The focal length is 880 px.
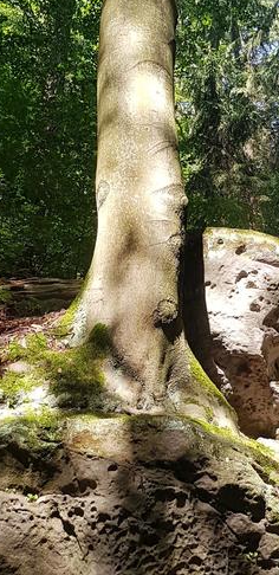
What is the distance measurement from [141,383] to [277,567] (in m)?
1.32

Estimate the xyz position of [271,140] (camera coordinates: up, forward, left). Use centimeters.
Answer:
(291, 1765, -263)

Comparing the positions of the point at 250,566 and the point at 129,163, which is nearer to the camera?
the point at 250,566

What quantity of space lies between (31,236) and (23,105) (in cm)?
222

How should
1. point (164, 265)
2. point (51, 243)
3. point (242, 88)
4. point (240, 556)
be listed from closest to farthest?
1. point (240, 556)
2. point (164, 265)
3. point (51, 243)
4. point (242, 88)

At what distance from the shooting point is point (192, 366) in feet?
17.4

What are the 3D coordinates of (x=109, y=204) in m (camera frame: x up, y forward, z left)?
(0.53, 5.73, 0.19)

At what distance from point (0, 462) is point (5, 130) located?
24.2 ft

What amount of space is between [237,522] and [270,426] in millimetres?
1996

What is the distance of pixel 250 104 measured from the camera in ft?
57.3

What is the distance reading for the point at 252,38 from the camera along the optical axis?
19.1 meters

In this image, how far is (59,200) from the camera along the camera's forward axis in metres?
10.7

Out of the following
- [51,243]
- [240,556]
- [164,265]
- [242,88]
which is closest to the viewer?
[240,556]

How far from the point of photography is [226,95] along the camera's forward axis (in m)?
17.5

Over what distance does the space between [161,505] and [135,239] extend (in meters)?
1.83

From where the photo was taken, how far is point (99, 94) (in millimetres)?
6253

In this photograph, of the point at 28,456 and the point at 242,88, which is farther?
the point at 242,88

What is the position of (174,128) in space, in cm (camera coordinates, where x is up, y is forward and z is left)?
(106, 600, -24)

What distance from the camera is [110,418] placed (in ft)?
15.3

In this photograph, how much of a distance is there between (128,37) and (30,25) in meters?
7.38

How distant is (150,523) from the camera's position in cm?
431

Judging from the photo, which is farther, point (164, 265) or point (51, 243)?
point (51, 243)

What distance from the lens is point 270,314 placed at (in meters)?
6.39
